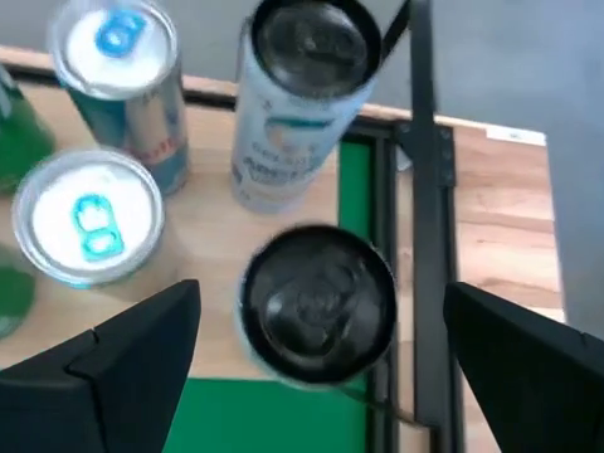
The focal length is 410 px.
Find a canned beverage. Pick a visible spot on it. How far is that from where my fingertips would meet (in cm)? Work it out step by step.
Where the fingertips would meet: at (326, 298), depth ≈ 10.9 cm
Canned beverage: at (317, 302), depth ≈ 13.4 cm
Forward = object depth - fingertip depth = 13.4 - 10.9 = 2.5 cm
Right of the fingertips ≈ 0.0 cm
Down from the fingertips ≈ 0.6 cm
Total distance = sqrt(forward^2 + right^2 + down^2) = sqrt(2.5^2 + 0.0^2 + 0.6^2) = 2.6 cm
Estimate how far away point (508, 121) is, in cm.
114.3
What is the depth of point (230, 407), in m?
0.26
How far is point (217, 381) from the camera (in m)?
0.26
